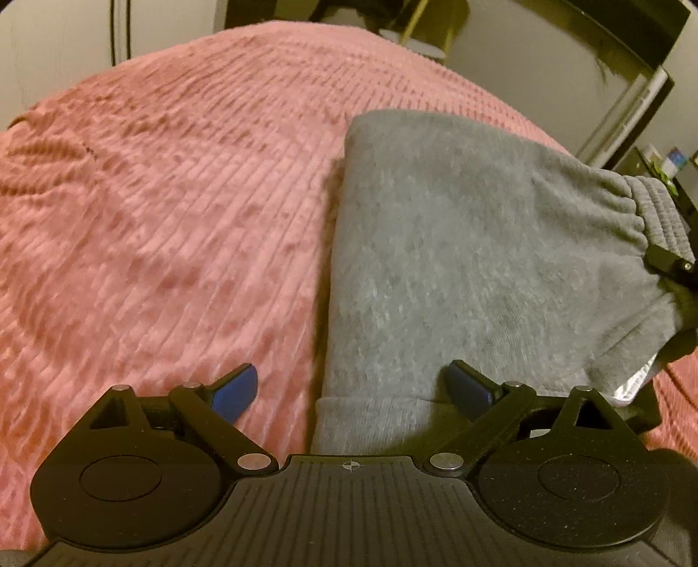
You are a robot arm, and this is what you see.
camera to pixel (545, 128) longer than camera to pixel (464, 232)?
yes
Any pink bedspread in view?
yes
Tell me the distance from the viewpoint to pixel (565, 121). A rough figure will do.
140 centimeters
